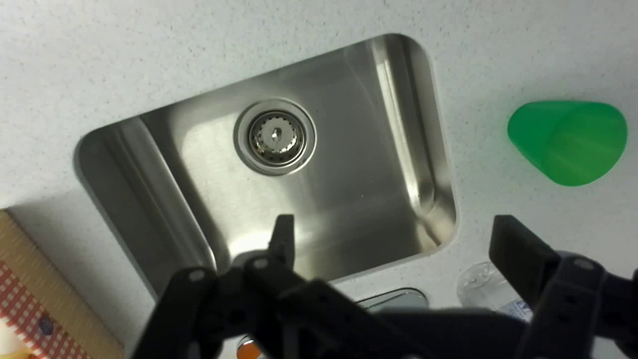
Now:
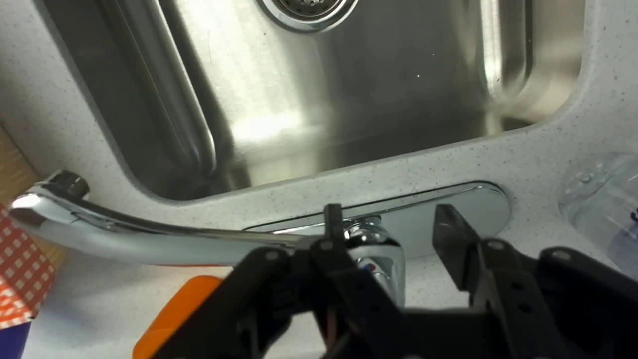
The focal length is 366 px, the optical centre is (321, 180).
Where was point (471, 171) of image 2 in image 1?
[398, 282]
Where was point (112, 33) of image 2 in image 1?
[140, 199]
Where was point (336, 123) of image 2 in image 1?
[306, 233]
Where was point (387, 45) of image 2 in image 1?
[337, 178]
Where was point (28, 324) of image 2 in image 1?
out of view
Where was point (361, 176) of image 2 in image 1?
hidden
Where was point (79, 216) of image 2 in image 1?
out of view
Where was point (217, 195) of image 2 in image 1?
hidden
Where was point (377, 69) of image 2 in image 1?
[332, 194]
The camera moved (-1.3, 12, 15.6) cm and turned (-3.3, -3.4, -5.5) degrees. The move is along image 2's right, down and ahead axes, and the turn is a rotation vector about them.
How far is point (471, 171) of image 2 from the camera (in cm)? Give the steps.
In image 1: (398, 282)
Lens distortion: small
Without the rotation = (398, 282) rotated by (3.3, 3.4, 5.5) degrees = (410, 269)
Shift in y = 269 − 171 = 98 px
Pixels from centre = 269 − 180 = 89 px
Depth = (focal length × move down − pixels from centre × move ahead) ÷ shift = (366 × 12 − 89 × 15.6) ÷ 98 = (4392 − 1388.4) ÷ 98 = 3003.6 ÷ 98 = 30.6 cm
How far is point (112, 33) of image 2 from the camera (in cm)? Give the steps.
In image 1: (140, 199)
Lens distortion: small
Without the rotation = (140, 199) rotated by (3.3, 3.4, 5.5) degrees = (166, 162)
Shift in y = 162 − 33 = 129 px
Pixels from centre = 162 − 180 = -18 px
Depth = (focal length × move down − pixels from centre × move ahead) ÷ shift = (366 × 12 − (-18) × 15.6) ÷ 129 = (4392 − (-280.8)) ÷ 129 = 4672.8 ÷ 129 = 36.2 cm
